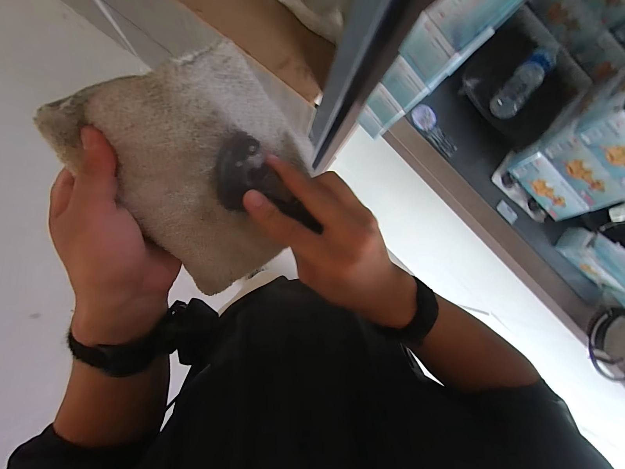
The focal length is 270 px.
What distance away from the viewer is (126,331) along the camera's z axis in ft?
0.656

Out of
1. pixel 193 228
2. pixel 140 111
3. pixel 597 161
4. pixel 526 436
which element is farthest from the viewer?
pixel 597 161

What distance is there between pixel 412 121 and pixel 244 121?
24.67 inches

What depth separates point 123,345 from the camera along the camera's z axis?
8.11 inches

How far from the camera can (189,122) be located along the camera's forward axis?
175 mm

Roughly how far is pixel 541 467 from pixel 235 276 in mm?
345

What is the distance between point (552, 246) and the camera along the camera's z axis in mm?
745

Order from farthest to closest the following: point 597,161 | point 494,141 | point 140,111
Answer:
1. point 494,141
2. point 597,161
3. point 140,111

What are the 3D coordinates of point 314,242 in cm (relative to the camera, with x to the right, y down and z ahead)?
(0.1, 0.6, 18.9)

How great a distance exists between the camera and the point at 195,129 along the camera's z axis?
179 millimetres

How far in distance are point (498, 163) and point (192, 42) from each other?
0.971m

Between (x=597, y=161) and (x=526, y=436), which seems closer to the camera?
(x=526, y=436)

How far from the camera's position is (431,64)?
0.422 m

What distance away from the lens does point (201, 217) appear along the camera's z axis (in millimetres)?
199

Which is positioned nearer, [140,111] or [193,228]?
[140,111]

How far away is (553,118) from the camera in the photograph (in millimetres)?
708

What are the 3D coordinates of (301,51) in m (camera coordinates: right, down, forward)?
(-0.026, -0.444, 0.646)

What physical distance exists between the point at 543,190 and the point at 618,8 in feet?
1.395

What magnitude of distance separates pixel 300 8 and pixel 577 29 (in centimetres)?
66.1

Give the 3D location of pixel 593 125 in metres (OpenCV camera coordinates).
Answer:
(0.562, -0.218, 0.534)

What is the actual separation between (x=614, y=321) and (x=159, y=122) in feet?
3.830

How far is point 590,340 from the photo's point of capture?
774mm

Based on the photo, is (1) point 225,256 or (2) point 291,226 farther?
(1) point 225,256
